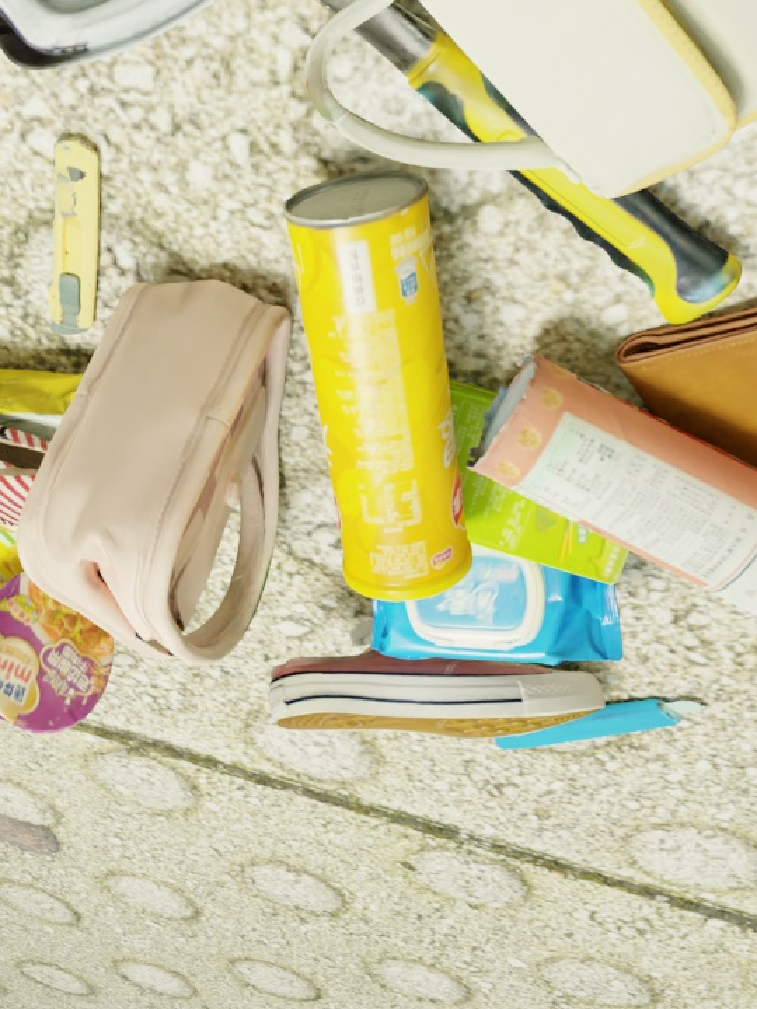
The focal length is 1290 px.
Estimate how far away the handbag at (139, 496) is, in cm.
75.6
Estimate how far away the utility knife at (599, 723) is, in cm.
94.3
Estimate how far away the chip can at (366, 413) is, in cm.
65.7
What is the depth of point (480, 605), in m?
0.76
